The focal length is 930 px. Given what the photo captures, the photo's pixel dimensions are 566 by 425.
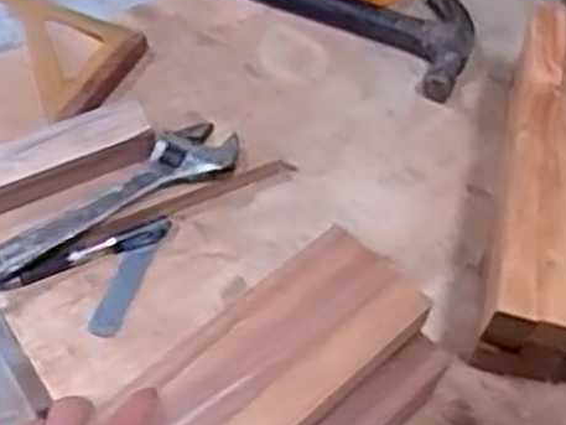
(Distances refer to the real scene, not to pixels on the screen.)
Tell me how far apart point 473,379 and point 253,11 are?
426 millimetres

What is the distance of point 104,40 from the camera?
2.751ft

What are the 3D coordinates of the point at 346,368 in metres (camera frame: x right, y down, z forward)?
(0.040, 0.099, 0.590)

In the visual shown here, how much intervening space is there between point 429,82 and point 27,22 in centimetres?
37.1

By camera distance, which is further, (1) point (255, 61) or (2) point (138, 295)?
(1) point (255, 61)

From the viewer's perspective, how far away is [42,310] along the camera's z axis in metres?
0.690

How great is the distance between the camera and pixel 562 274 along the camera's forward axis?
641 mm

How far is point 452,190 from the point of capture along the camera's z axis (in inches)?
31.68

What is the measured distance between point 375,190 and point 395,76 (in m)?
0.128

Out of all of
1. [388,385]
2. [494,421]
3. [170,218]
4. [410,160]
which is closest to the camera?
[388,385]

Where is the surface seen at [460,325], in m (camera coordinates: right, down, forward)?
(0.136, 0.087, 0.717)

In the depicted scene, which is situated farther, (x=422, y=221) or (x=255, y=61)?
(x=255, y=61)

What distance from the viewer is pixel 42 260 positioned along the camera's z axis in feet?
2.279

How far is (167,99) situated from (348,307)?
0.302 meters

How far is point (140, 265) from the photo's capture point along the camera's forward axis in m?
0.720

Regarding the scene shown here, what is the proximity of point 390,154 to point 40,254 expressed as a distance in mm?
318

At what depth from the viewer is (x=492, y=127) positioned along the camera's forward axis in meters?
0.848

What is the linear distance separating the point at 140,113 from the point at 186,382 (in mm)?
273

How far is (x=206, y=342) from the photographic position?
588 mm

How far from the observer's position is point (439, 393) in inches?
26.60

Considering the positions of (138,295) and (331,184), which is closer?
(138,295)

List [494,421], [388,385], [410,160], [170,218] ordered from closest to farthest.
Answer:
[388,385] < [494,421] < [170,218] < [410,160]

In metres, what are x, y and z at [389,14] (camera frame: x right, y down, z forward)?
(0.101, -0.189, 0.884)
